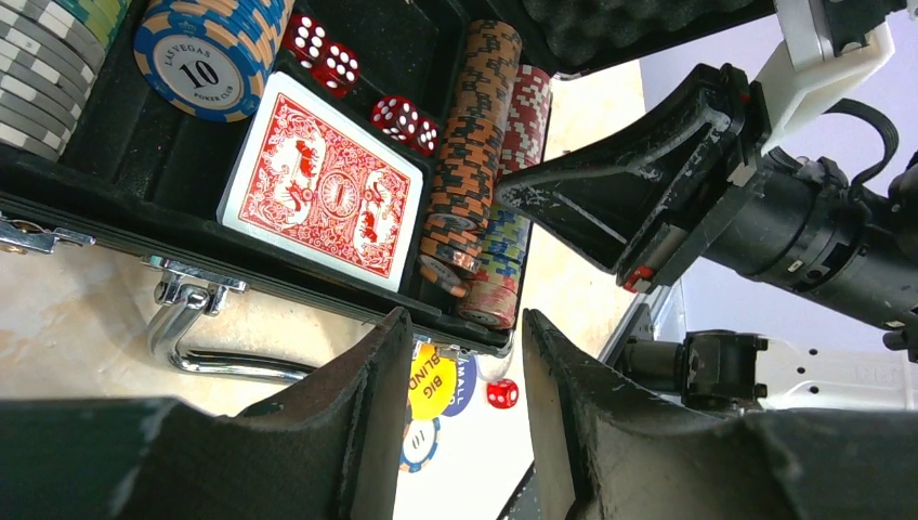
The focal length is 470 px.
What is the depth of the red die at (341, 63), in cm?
20.8
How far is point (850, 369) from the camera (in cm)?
42.2
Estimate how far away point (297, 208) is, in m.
0.184
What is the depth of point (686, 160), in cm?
19.6
